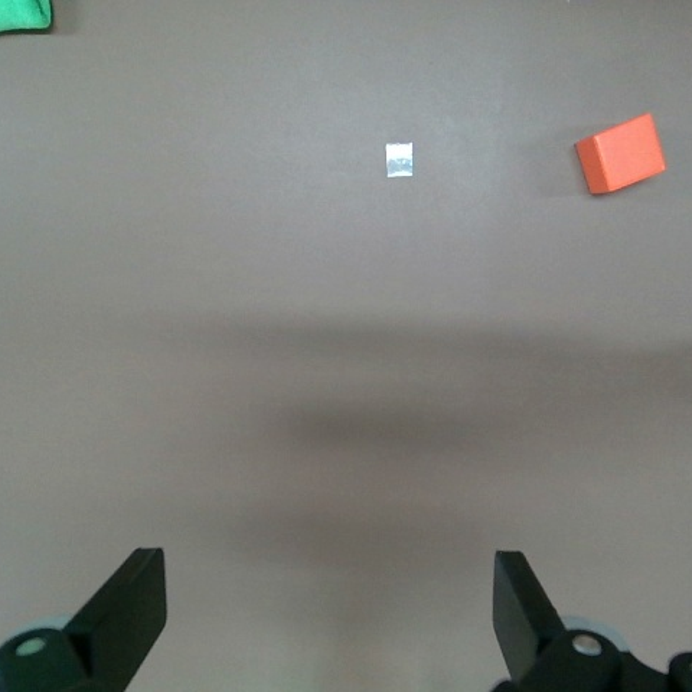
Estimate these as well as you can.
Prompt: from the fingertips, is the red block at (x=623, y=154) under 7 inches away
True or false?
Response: false

